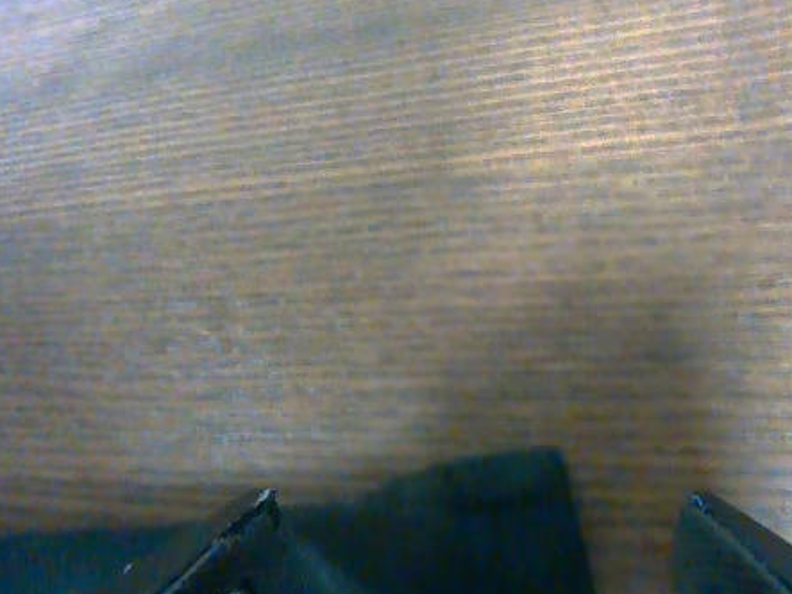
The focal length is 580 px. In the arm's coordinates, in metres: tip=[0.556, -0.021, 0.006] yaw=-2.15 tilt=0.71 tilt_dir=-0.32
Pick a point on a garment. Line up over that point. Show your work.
Garment: pixel (453, 551)
Spot straight below the gripper: (495, 512)
Offset right in the picture ≈ -0.008 m
Offset up in the picture ≈ -0.008 m
Picture right, in the arm's axes = (cos(yaw), sin(yaw)) = (cos(-2.15), sin(-2.15)) = (-0.547, -0.837)
Picture up, in the arm's axes = (-sin(yaw), cos(yaw)) = (0.837, -0.547)
Move = offset right × picture right + offset up × picture up = -0.008 × (-0.547, -0.837) + (-0.008) × (0.837, -0.547) = (-0.002, 0.011) m
Goal = tip + move = (0.556, -0.021) + (-0.002, 0.011) = (0.554, -0.010) m
Distance to move = √((-0.002)² + 0.011²) = 0.011 m
Lined up to begin with (within 0.02 m)? 0.011 < 0.02, so yes
